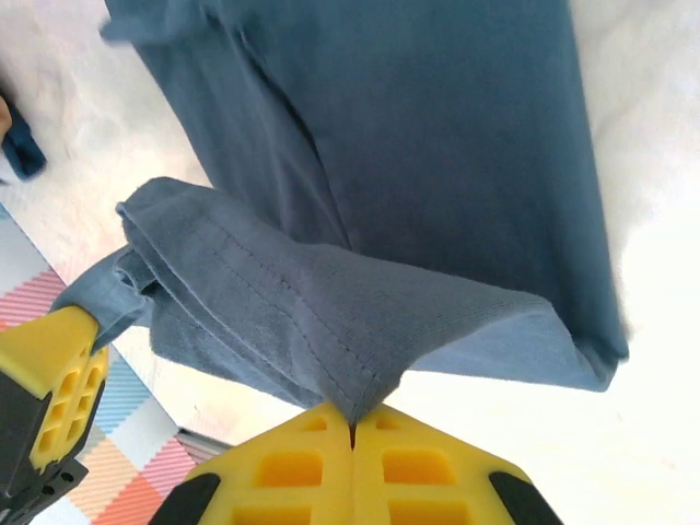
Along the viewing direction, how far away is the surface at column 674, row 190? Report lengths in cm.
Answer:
15 centimetres.
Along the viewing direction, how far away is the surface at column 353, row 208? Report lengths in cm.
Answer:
23 centimetres.
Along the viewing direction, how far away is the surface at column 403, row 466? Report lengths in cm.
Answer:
7 centimetres.
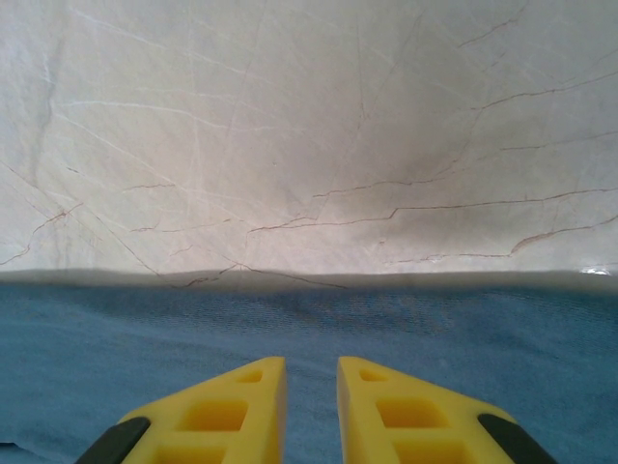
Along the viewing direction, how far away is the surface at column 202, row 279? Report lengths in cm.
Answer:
15 centimetres.
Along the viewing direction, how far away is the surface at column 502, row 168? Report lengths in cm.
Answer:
10 centimetres.
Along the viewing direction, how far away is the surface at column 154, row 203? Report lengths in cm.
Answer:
14 centimetres.
